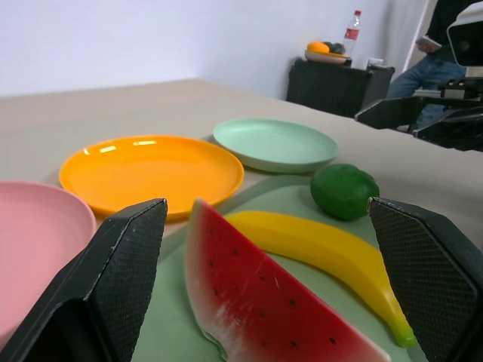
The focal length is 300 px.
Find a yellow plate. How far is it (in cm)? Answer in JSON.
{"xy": [121, 173], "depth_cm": 35.0}
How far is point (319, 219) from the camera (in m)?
0.303
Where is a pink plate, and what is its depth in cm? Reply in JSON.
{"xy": [47, 224], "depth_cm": 24.4}
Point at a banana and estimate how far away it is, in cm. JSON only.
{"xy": [318, 244], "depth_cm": 23.3}
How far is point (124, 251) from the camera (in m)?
0.069
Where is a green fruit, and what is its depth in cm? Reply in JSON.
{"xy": [343, 188], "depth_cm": 28.9}
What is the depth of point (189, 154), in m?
0.411
